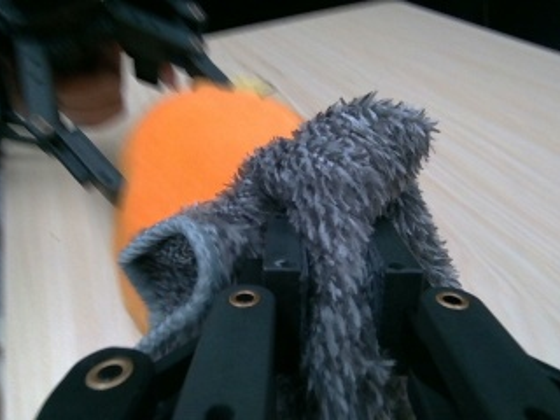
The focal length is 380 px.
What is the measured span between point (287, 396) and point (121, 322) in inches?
6.38

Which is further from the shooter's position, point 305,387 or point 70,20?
point 70,20

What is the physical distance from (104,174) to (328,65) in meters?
0.355

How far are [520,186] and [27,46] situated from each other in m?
0.316

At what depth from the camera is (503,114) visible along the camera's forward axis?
1.151 ft

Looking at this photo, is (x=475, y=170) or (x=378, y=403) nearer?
(x=378, y=403)

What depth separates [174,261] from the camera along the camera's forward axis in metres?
0.095

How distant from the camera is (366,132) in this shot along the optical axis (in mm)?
87

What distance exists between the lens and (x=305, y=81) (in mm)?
422

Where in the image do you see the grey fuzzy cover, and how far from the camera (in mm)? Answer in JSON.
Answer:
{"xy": [347, 175], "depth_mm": 82}

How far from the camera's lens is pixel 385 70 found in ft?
1.425

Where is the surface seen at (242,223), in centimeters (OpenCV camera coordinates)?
(-0.9, 0.3, 9.0)

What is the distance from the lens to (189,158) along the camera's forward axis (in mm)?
133

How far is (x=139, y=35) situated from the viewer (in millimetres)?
198

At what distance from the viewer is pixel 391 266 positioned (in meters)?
0.073

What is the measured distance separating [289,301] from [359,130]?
0.139 ft

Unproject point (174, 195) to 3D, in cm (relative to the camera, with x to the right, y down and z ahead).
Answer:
(-3.5, -0.5, 12.6)

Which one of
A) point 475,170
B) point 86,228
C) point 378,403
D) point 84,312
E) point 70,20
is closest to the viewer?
point 378,403
